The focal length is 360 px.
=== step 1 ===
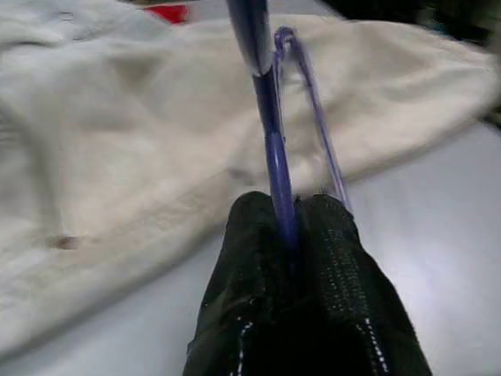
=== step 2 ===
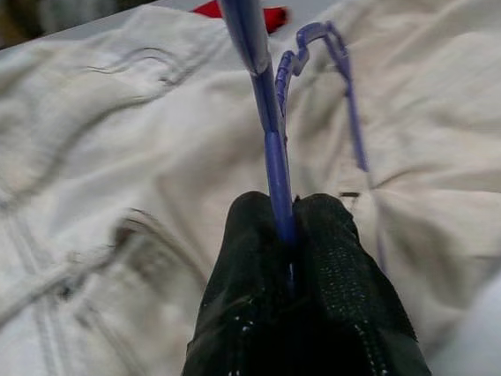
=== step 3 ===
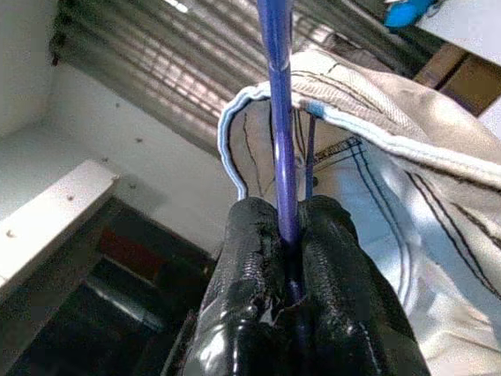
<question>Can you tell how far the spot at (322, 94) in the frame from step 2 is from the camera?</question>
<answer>About 7.6 inches.</answer>
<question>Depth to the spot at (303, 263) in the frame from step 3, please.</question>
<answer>It's 2.8 inches away.</answer>
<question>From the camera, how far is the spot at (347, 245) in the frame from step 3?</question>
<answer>Looks like 2.8 inches.</answer>
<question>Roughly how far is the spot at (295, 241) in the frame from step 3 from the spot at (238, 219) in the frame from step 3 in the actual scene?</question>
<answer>The distance is about 0.6 inches.</answer>
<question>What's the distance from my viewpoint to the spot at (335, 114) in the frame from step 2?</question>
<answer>7.6 inches from the camera.</answer>
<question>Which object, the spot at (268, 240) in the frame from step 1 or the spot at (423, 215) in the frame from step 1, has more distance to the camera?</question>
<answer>That would be the spot at (423, 215) in the frame from step 1.</answer>
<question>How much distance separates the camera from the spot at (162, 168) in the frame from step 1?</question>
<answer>I'd estimate 7.7 inches.</answer>
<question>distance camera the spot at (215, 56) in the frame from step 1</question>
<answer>9.9 inches or so.</answer>
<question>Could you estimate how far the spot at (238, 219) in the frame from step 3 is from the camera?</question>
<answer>Roughly 3.2 inches from the viewpoint.</answer>
